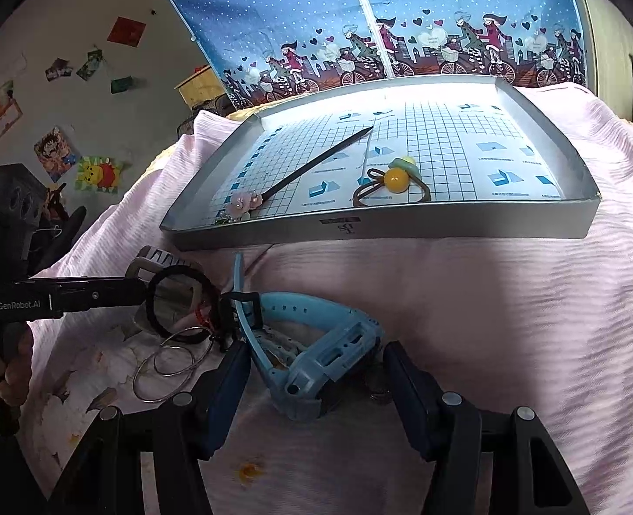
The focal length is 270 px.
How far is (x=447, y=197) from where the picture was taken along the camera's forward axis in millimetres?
163

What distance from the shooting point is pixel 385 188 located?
19.0 cm

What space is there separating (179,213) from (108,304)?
0.446ft

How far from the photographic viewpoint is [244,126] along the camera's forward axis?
343 millimetres

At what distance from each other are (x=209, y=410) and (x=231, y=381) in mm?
18

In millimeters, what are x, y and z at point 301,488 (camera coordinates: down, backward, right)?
(87, -74, -6)

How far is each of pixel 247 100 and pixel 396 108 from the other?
1.05 metres

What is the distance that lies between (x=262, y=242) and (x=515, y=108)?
0.943 feet

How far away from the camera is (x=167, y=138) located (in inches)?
73.58

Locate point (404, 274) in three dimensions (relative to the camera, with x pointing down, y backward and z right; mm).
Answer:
(9, -140, 48)

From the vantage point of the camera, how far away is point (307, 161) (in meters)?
0.25

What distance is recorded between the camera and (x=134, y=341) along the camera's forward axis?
157 millimetres

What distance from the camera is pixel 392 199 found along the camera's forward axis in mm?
181

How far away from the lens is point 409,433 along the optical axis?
0.07 metres

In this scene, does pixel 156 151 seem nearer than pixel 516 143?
No

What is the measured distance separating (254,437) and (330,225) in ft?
0.39

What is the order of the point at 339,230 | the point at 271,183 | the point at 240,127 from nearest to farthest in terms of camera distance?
1. the point at 339,230
2. the point at 271,183
3. the point at 240,127

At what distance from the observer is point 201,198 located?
0.28 meters

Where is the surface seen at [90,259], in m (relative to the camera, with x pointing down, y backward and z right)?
(-0.004, -0.235, -0.265)

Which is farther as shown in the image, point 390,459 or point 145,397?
point 145,397

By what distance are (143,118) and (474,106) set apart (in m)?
2.33

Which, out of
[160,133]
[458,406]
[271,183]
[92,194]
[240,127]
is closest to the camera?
[458,406]

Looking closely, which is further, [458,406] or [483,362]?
[483,362]
